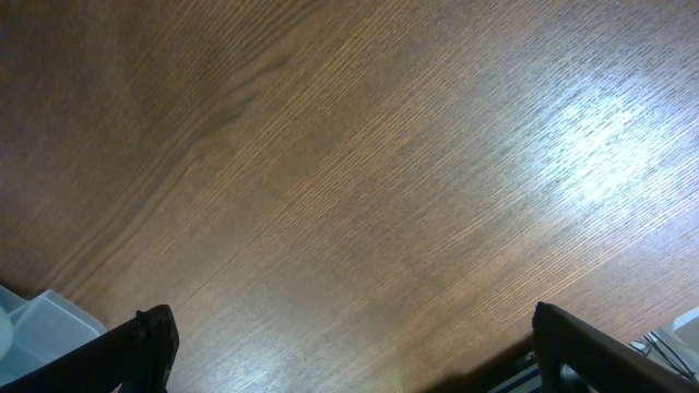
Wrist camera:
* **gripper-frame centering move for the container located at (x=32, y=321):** left 0.275 m, down 0.157 m
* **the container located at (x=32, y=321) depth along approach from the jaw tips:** 0.159 m
